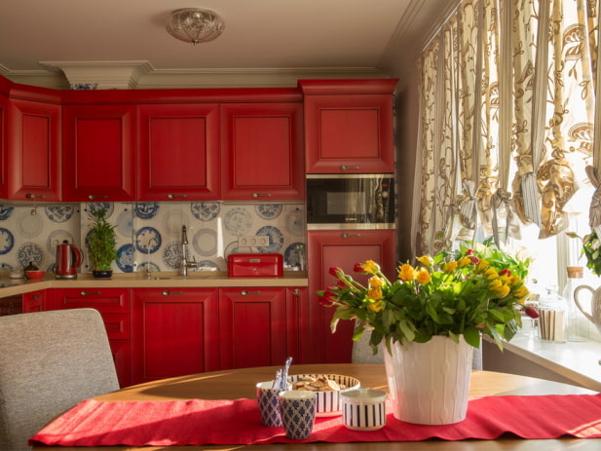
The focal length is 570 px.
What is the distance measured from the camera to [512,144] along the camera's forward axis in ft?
7.52

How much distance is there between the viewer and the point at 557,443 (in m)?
1.16

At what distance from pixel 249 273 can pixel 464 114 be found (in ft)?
6.85

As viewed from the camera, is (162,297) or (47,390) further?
(162,297)

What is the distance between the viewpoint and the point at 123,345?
3995 millimetres

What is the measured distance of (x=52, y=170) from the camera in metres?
4.24

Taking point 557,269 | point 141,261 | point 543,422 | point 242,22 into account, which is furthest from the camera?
point 141,261

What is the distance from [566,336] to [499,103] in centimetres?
103

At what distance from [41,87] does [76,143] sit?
1.88 ft

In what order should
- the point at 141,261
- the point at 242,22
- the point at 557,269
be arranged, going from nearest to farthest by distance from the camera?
1. the point at 557,269
2. the point at 242,22
3. the point at 141,261

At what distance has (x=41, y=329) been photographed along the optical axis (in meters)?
1.75

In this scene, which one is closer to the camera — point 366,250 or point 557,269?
point 557,269

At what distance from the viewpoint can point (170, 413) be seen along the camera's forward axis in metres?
1.36

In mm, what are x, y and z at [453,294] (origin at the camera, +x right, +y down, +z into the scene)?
(326, 147, 1215)

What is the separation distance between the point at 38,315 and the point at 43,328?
0.07m

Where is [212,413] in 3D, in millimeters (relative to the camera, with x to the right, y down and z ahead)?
(-211, 452, 1362)

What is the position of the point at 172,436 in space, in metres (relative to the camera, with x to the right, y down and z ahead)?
(-0.27, 0.45, 1.20)

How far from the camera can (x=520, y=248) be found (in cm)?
270

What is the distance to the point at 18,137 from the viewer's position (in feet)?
13.4

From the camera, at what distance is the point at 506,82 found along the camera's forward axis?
7.69 ft

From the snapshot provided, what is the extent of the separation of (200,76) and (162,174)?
979mm

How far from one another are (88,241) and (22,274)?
56 cm

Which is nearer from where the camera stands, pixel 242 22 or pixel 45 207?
pixel 242 22
